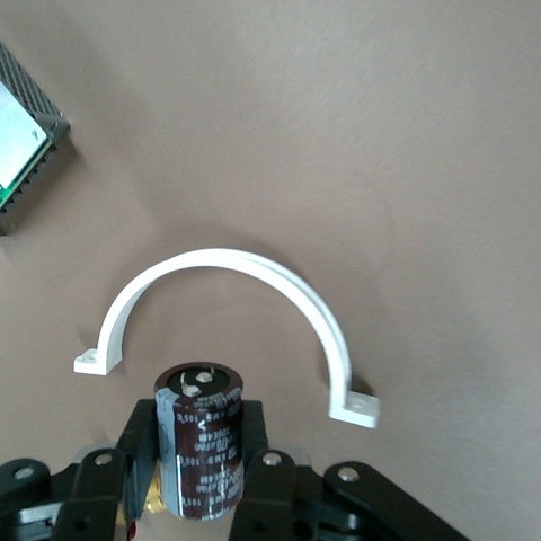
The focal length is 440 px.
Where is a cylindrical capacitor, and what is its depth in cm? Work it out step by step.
Location: (197, 395)
Edges: (198, 363), (200, 518)
Apparent size = sqrt((200 - 198)^2 + (518 - 363)^2) = 155 px
Physical size: about 5.2 cm
Distance from the camera = focal length * physical size / apparent size = 440 * 5.2 / 155 = 14.8 cm
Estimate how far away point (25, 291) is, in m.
0.324
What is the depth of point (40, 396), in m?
0.342
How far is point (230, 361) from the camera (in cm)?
29.1
